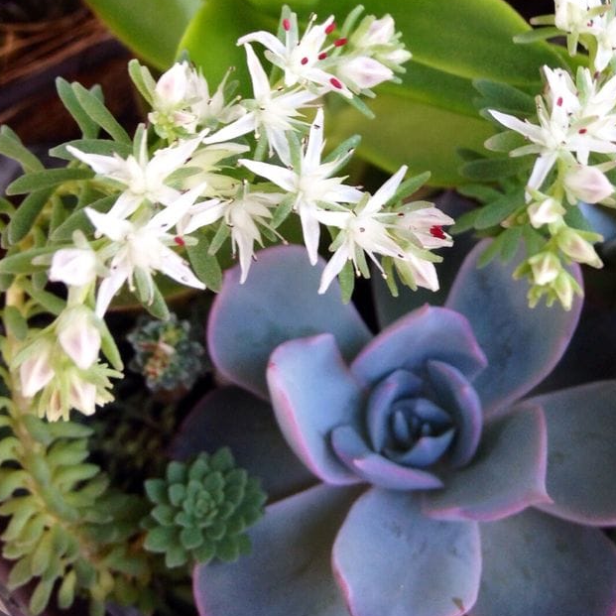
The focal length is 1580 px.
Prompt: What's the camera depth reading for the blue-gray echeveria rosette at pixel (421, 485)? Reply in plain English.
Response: The camera sees the blue-gray echeveria rosette at pixel (421, 485) at a depth of 31.6 centimeters.

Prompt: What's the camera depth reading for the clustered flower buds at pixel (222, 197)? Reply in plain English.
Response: The camera sees the clustered flower buds at pixel (222, 197) at a depth of 26.2 centimeters.

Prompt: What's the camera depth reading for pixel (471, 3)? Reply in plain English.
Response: The camera sees pixel (471, 3) at a depth of 31.1 centimeters.

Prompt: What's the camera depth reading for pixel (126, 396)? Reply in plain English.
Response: The camera sees pixel (126, 396) at a depth of 35.2 centimeters.

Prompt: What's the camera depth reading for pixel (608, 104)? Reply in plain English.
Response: The camera sees pixel (608, 104) at a depth of 26.0 centimeters.

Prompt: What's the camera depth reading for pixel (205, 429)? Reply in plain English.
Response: The camera sees pixel (205, 429) at a depth of 33.5 centimeters.

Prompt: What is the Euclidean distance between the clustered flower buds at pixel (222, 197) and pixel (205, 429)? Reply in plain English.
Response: The vector from the clustered flower buds at pixel (222, 197) to pixel (205, 429) has a length of 8.9 centimeters.

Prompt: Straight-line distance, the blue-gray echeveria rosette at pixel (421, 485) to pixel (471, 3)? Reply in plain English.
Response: The Euclidean distance from the blue-gray echeveria rosette at pixel (421, 485) to pixel (471, 3) measures 9.7 centimeters.

